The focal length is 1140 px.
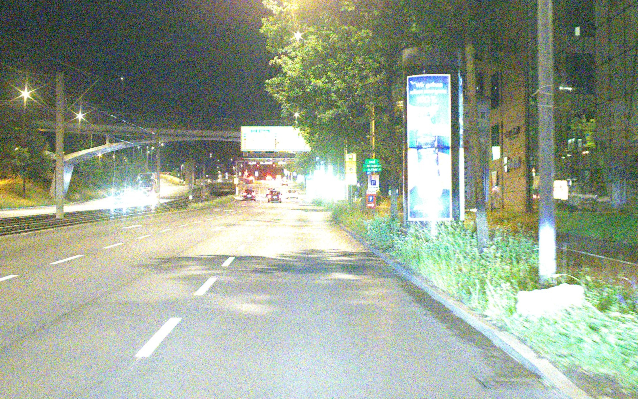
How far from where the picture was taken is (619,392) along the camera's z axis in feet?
27.3

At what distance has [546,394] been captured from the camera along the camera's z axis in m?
8.45

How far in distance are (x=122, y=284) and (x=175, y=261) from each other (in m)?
5.34

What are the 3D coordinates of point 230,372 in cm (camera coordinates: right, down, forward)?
(-71, 145, 936)

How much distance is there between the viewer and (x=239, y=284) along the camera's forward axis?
17.6 m

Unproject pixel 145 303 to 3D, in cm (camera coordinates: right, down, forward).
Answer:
(-218, 136, 1446)

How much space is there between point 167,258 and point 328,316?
10.6 m

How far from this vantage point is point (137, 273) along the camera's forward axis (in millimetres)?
19318

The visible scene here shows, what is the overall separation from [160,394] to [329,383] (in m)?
1.35

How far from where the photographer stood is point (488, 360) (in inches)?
404

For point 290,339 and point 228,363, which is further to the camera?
point 290,339

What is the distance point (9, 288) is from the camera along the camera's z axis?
52.6ft

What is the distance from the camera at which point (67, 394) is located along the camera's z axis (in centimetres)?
819

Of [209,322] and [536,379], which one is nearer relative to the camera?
[536,379]

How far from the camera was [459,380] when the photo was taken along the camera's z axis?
29.5 ft

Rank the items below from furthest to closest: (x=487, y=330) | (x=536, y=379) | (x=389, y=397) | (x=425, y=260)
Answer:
(x=425, y=260) → (x=487, y=330) → (x=536, y=379) → (x=389, y=397)

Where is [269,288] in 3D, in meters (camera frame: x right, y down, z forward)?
(-0.71, 1.39, 17.12)

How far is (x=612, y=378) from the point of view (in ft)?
28.1

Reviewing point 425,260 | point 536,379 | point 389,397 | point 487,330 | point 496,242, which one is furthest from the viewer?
point 425,260

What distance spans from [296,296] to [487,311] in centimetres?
371

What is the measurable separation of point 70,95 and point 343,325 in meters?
45.4

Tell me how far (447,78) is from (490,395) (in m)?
19.0

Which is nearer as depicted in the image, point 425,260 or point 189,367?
point 189,367
